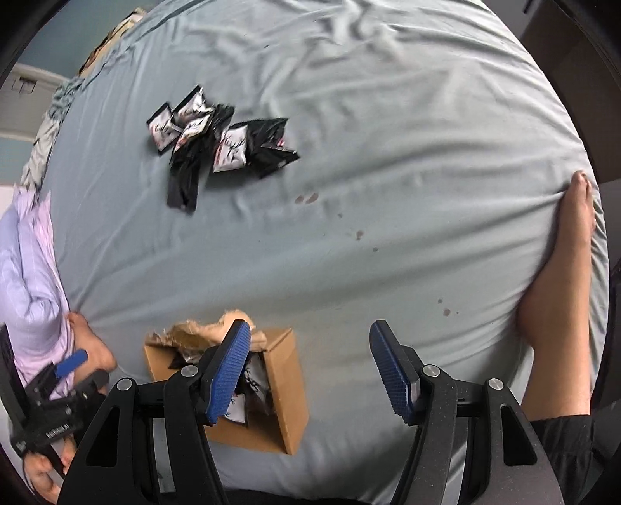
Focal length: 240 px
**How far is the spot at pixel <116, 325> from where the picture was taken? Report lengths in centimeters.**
roughly 34.0 centimeters

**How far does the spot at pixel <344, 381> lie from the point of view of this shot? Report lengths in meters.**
roughly 0.255 meters

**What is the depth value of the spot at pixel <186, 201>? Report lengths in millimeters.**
roughly 274 millimeters

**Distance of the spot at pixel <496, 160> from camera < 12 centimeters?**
nope

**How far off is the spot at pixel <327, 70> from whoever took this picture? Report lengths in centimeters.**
roughly 23.0 centimeters

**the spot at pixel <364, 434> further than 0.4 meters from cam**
nope

